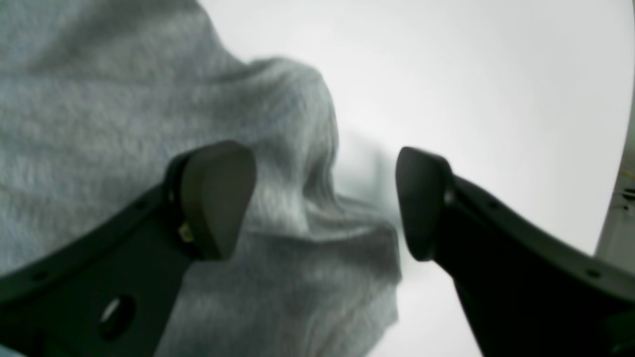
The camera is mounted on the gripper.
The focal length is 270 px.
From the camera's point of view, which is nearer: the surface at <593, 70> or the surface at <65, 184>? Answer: the surface at <65, 184>
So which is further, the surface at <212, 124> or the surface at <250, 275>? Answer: the surface at <250, 275>
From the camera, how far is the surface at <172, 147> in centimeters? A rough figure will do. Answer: 13 cm
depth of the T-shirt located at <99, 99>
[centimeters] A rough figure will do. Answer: 13 cm
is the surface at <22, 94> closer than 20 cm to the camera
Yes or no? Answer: yes
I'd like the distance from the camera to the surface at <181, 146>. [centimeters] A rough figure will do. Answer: 13 cm
